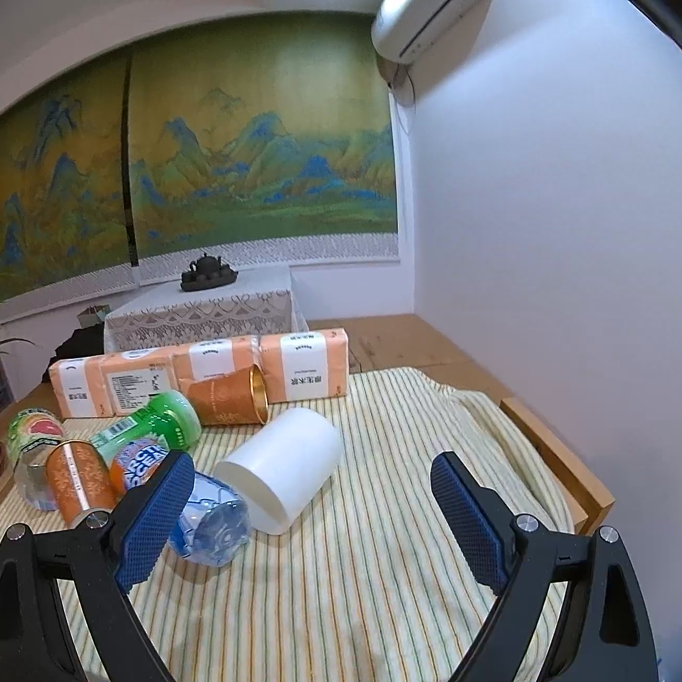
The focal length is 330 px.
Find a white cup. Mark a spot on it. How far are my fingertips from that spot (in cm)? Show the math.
Where the fingertips would meet: at (314, 453), depth ≈ 12.9 cm
White cup: at (287, 460), depth ≈ 22.9 cm
Ahead = object depth − fingertip depth = 22.9 − 12.9 = 10.0 cm
Right of the fingertips ≈ -1.8 cm
Down from the fingertips ≈ 3.3 cm
Distance = √(ahead² + right² + down²) = √(10.0² + (-1.8)² + 3.3²) = 10.7 cm
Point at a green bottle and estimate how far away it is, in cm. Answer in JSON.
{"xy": [168, 420], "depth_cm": 30.6}
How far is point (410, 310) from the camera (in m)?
1.83
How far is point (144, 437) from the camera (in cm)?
28.4
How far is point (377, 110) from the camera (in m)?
1.34
